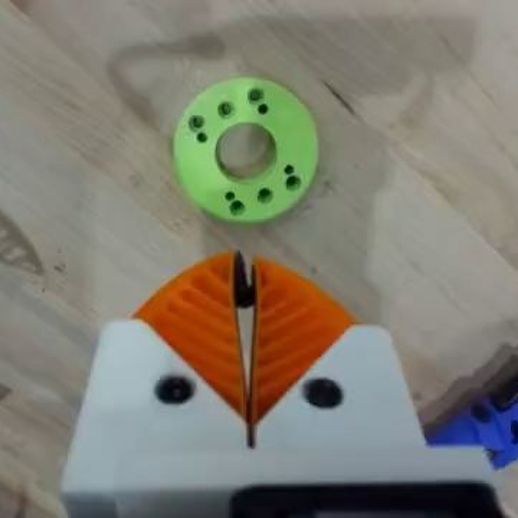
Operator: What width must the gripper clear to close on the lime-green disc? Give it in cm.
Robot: 8.7 centimeters
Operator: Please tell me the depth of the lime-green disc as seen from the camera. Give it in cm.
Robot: 33.3 centimeters
